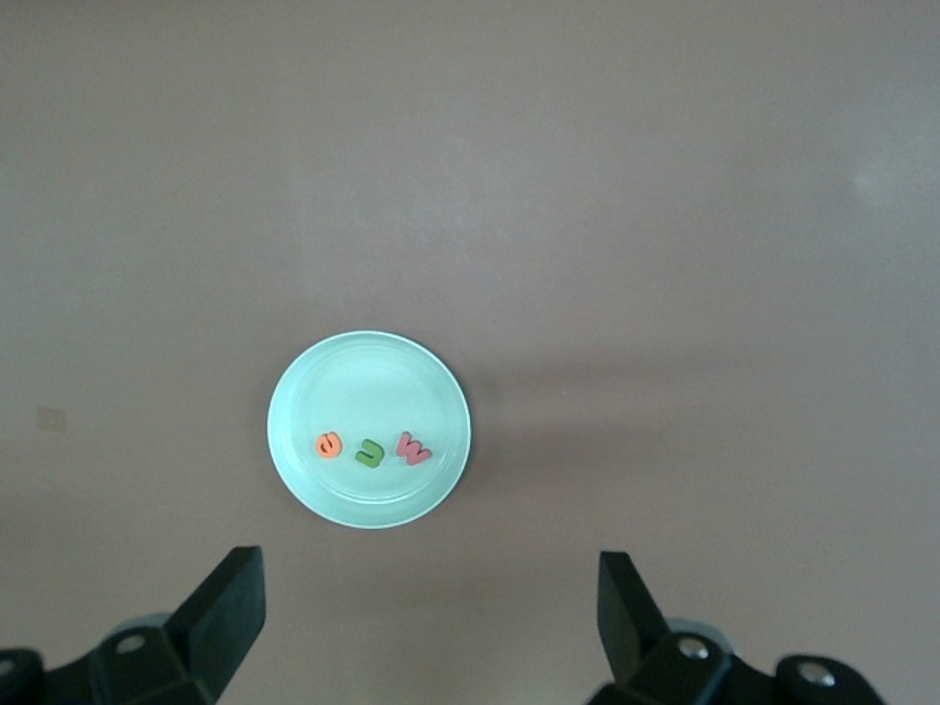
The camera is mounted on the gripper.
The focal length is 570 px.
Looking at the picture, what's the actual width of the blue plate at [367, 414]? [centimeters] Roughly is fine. 20 cm
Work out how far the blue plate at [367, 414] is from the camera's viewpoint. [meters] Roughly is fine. 0.57 m
